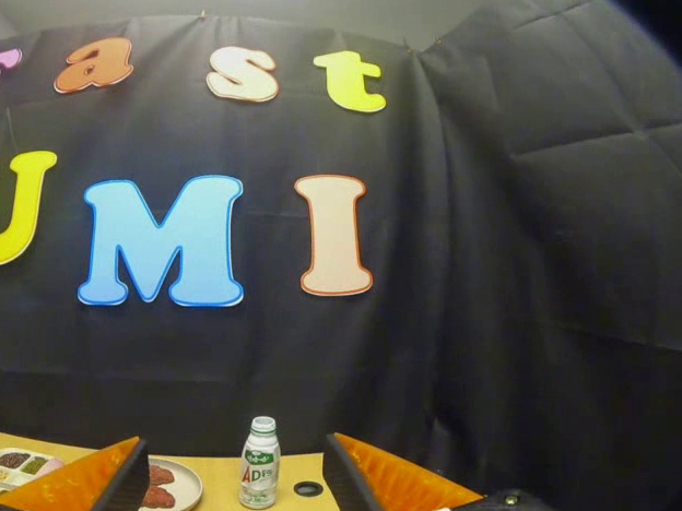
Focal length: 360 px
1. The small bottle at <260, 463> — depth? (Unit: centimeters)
41.9 cm
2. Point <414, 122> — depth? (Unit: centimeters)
91.2 cm
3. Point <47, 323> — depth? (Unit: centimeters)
52.9 cm
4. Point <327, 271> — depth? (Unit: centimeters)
75.2 cm
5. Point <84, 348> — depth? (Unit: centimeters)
55.2 cm
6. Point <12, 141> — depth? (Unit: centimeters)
53.9 cm
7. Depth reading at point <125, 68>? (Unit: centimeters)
67.1 cm
